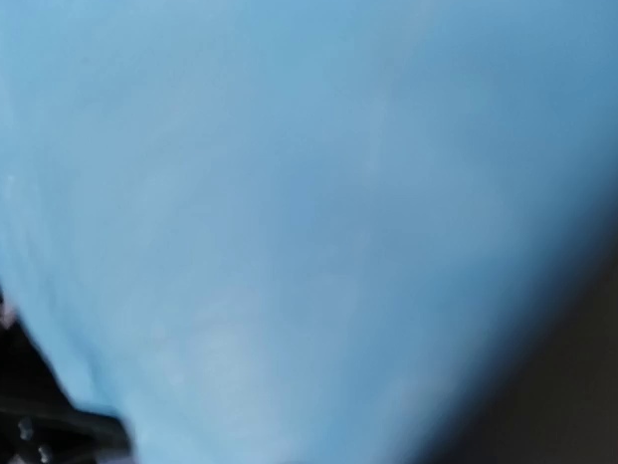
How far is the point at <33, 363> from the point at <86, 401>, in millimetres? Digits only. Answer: 36
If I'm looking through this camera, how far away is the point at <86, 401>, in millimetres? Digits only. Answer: 223
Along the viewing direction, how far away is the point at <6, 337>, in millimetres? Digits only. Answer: 237
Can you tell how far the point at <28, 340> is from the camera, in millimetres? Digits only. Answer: 240
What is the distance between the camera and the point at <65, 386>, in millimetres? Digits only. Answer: 225
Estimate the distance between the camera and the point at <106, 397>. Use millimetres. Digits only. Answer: 222
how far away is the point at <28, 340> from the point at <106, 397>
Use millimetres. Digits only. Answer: 58
